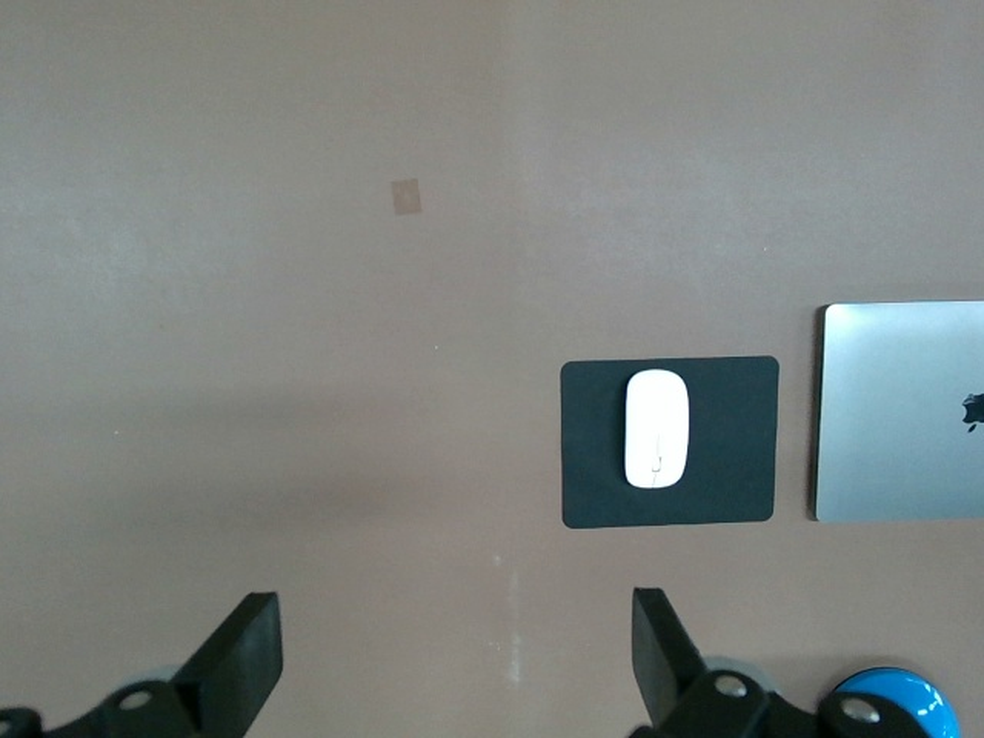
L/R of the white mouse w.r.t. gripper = right
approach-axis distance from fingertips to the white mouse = 39.3 cm
